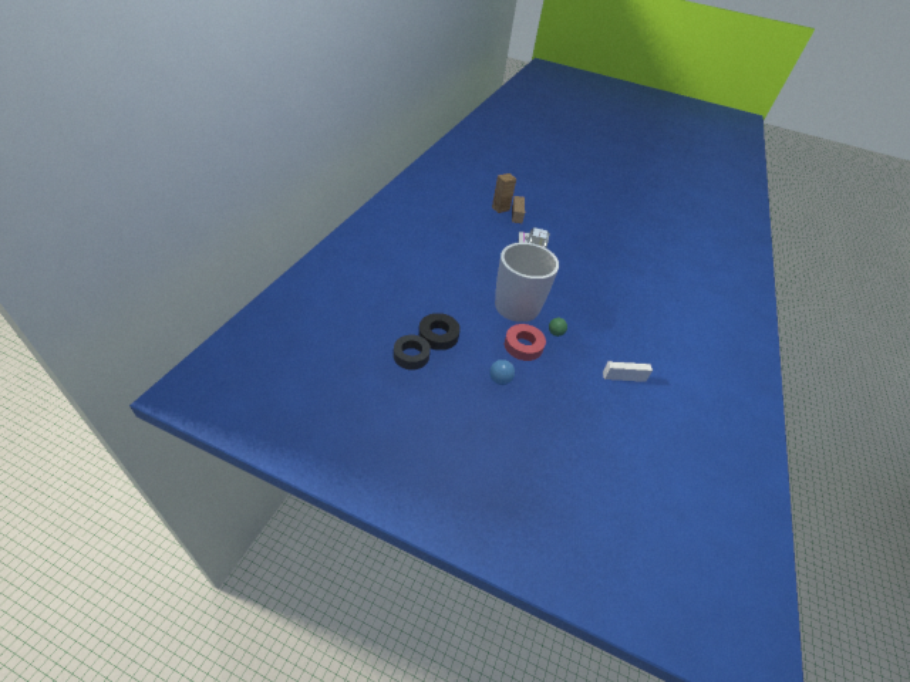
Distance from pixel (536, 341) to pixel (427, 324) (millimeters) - 178 mm
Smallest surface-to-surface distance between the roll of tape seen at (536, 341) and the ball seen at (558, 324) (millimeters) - 21 mm
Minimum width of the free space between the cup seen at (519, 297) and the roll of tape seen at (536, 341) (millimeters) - 22 mm
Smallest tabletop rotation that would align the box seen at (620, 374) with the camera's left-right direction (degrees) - 1°
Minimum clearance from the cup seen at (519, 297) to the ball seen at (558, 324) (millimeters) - 28 mm
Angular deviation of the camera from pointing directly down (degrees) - 44°
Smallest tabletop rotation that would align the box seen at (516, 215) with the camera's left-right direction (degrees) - 85°
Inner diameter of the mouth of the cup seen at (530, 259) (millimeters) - 85 mm
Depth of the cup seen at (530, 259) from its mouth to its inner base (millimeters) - 100 mm
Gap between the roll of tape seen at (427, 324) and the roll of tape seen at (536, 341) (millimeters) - 75 mm
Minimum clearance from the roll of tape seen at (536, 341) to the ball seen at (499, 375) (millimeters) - 37 mm
